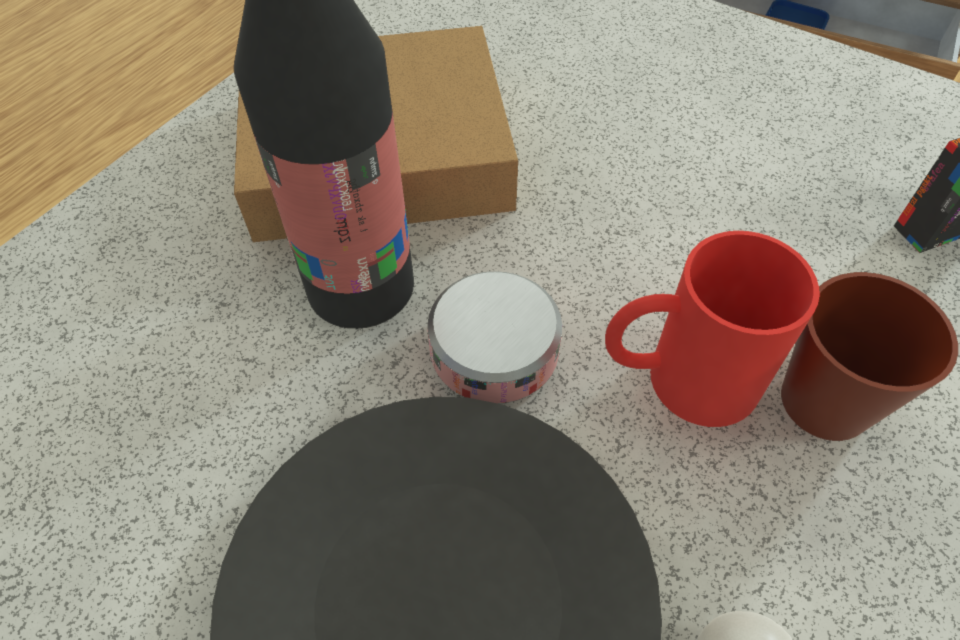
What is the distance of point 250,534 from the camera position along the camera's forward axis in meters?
0.408

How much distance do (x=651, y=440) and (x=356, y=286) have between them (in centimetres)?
20.6

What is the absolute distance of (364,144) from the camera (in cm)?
38.8

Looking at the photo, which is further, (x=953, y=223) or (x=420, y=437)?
(x=953, y=223)

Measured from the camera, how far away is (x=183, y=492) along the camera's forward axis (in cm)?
44.2

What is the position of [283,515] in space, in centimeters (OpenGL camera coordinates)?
(-11.0, -10.9, -41.8)

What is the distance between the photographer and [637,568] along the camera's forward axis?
0.397 meters

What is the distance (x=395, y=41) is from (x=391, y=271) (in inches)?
9.20

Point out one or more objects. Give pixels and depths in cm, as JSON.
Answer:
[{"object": "can", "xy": [494, 336], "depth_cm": 46.2}, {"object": "mug", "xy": [713, 350], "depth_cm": 40.3}]

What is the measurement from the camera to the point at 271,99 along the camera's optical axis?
1.170 feet

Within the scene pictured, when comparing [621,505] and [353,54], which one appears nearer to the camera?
[353,54]

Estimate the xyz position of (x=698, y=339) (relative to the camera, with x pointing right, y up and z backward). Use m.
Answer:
(0.118, -0.011, -0.406)

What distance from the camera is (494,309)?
474 millimetres

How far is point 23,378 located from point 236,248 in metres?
0.162

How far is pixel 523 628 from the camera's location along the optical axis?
1.291 feet

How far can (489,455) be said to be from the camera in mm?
443

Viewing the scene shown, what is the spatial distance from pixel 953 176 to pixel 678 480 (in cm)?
27.7

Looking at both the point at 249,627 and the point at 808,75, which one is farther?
the point at 808,75
